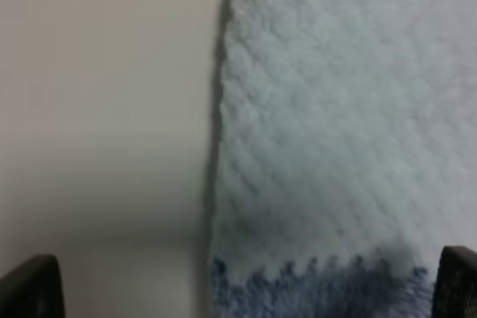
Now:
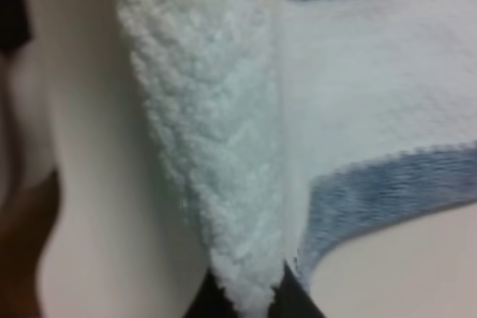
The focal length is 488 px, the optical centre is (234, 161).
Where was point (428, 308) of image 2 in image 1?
out of view
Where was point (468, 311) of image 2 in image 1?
out of view
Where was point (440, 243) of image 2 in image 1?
out of view
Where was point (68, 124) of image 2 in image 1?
out of view
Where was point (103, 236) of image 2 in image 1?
out of view
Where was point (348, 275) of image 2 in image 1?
out of view
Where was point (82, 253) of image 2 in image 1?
out of view
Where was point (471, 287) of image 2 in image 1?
out of view
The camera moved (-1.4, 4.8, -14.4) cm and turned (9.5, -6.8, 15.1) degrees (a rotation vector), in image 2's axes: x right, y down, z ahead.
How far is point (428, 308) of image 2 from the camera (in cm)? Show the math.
Match in image 1: out of view, so can't triangulate
Depth by eye ≈ 31.9 cm
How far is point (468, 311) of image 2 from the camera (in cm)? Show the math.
Match in image 1: out of view, so can't triangulate
Depth by eye ≈ 32.3 cm
